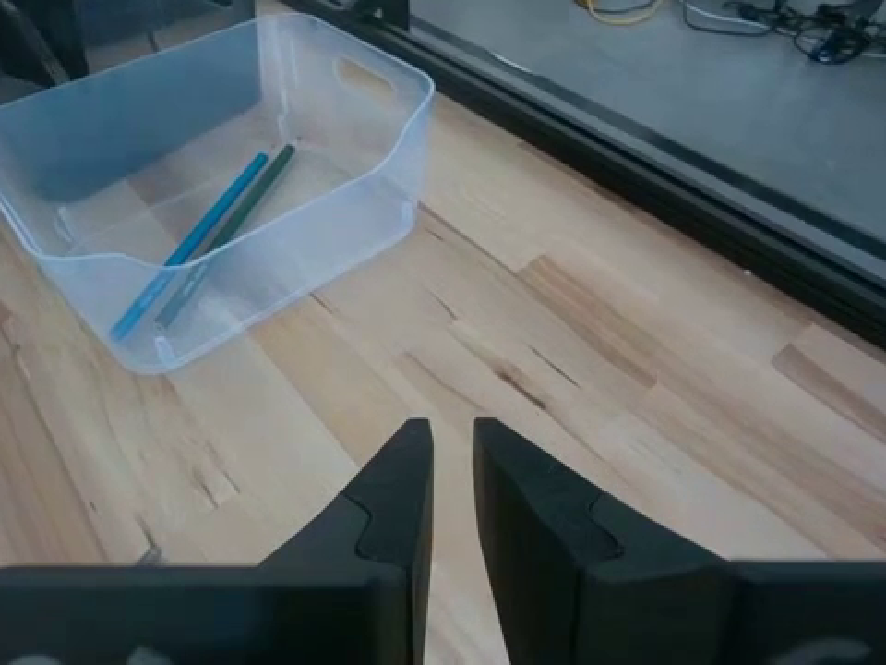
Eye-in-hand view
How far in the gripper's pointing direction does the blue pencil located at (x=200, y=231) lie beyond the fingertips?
23.7 cm
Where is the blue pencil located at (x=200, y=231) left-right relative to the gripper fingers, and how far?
11.9 cm to the left
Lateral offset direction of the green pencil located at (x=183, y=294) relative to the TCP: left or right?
left
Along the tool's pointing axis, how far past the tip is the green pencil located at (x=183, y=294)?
15.0 cm
